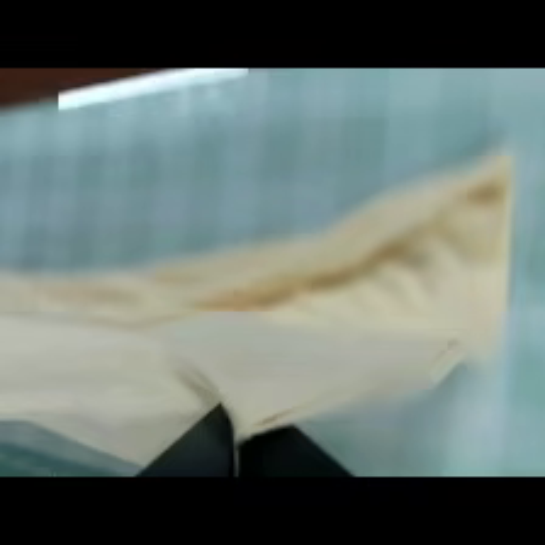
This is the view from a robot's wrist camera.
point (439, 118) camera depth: 408 mm
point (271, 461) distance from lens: 145 mm
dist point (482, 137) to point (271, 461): 342 mm
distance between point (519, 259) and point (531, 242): 14 mm
